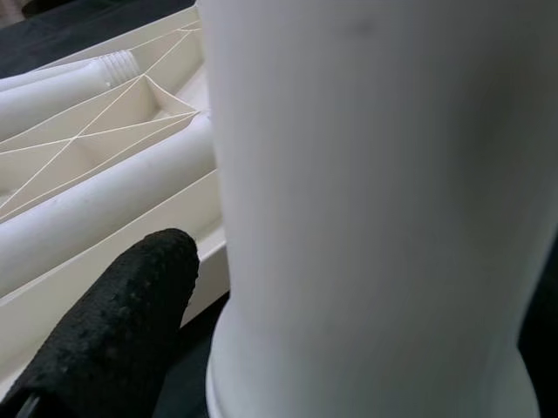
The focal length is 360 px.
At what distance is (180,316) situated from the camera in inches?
3.34

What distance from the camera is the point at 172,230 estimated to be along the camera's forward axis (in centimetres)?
9.5

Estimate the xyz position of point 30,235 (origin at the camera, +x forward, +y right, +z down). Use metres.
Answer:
(0.149, -0.107, 0.012)

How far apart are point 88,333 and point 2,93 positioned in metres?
0.30

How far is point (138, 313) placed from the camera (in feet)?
0.22

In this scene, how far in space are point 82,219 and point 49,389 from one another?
123mm

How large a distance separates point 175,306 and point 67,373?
0.095ft

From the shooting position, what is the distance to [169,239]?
0.291 ft

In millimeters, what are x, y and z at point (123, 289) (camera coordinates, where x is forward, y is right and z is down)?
(68, -31, 16)

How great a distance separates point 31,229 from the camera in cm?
15.0

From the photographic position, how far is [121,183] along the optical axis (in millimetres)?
173

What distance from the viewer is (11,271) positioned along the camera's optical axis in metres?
0.14

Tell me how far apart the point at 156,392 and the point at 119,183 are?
4.91 inches

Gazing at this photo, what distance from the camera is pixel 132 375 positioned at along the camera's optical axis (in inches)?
2.48

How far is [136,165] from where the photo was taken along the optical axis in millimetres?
180

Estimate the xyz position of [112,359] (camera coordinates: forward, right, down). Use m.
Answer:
(0.059, -0.029, 0.026)

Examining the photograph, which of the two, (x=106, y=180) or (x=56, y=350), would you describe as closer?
(x=56, y=350)

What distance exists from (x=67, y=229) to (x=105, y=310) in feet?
0.37

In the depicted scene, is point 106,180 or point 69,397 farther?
point 106,180
